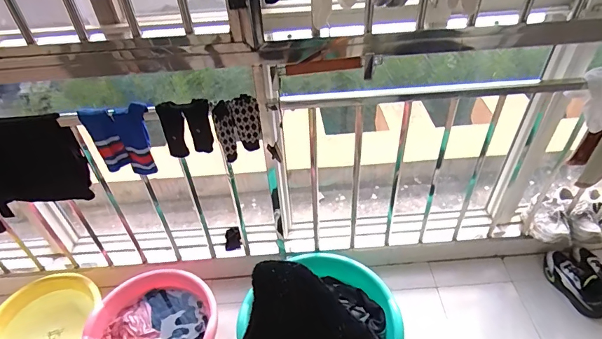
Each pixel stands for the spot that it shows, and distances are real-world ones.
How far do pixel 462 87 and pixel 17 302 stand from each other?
1.737 meters

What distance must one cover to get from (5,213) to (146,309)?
0.561 m

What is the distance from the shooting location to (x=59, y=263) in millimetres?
1514

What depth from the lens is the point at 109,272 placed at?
1524mm

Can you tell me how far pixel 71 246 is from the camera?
5.259ft

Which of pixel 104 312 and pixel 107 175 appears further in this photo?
pixel 107 175

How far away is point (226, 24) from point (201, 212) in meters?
1.111

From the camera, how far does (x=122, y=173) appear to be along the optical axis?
6.314 ft

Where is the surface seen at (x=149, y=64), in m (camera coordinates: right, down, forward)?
(-0.378, -0.263, 0.989)

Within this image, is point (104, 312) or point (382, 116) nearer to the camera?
point (104, 312)

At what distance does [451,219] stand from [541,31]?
2.646 feet

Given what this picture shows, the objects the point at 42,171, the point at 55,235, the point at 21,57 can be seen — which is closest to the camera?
the point at 21,57

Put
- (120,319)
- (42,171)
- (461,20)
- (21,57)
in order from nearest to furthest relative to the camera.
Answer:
(21,57)
(461,20)
(42,171)
(120,319)

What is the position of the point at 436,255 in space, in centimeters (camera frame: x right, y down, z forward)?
(55.7, 35.2, 162.5)

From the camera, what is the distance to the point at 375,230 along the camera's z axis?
63.29 inches

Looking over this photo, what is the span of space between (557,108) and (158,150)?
182.3 centimetres

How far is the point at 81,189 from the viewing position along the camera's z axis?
1190 mm

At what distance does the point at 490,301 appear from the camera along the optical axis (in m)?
1.532

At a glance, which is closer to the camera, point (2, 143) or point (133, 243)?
point (2, 143)

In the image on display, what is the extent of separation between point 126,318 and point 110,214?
0.620 metres

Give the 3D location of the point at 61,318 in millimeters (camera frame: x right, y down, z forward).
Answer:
(-906, 563, 1495)

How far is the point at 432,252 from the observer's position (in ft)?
5.275

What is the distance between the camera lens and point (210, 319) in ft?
4.530
